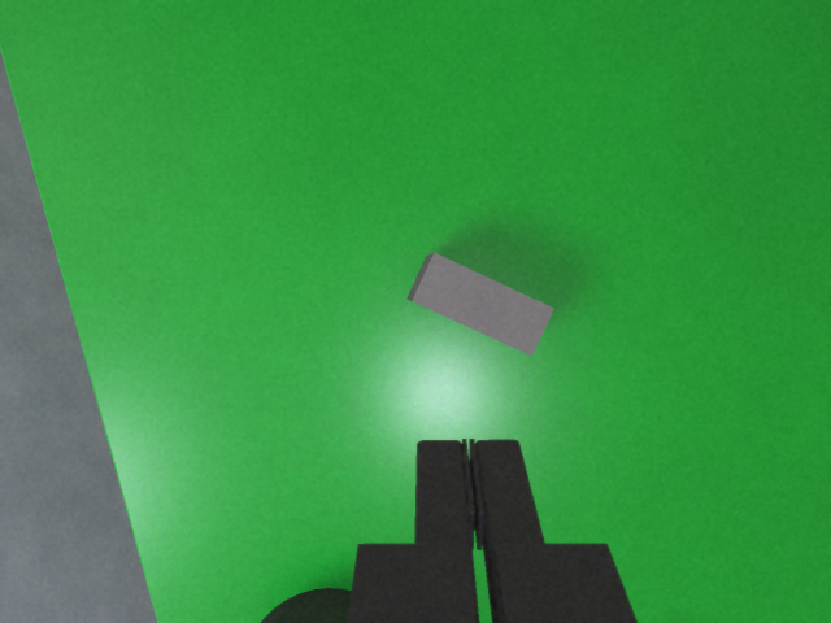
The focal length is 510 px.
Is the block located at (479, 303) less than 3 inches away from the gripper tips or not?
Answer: no
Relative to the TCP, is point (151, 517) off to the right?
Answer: no
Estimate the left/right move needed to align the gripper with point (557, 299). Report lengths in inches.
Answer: Roughly 2.9 inches right for point (557, 299).
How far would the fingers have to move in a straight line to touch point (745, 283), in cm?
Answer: approx 28.9 centimeters
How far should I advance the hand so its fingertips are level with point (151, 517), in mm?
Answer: Roughly 121 millimeters ahead of the tips.
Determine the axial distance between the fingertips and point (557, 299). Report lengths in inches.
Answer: Looks like 7.6 inches.
